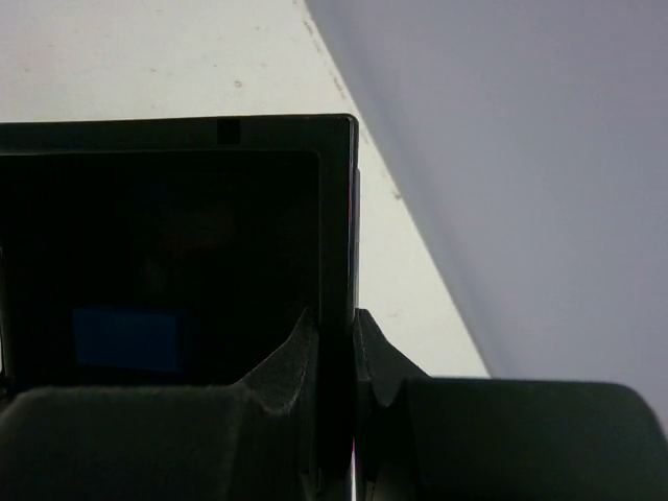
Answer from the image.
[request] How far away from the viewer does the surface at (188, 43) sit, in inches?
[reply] 15.0 inches
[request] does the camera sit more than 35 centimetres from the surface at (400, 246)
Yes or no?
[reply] yes
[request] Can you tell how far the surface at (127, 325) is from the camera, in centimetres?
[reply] 17.6 centimetres
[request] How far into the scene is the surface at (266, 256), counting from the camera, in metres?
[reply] 0.183 metres
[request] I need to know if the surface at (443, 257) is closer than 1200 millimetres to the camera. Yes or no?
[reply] yes
